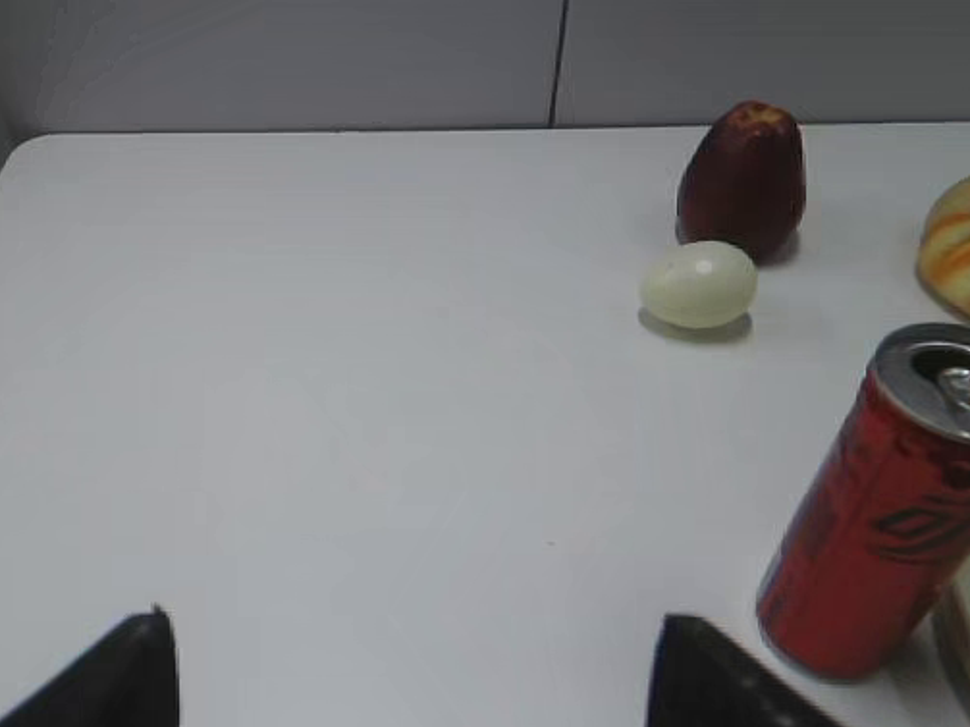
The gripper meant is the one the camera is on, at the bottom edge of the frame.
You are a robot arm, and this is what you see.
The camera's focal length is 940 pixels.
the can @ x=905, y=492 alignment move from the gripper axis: right: 6.4 in, down: 2.1 in
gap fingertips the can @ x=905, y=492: 9.8 in
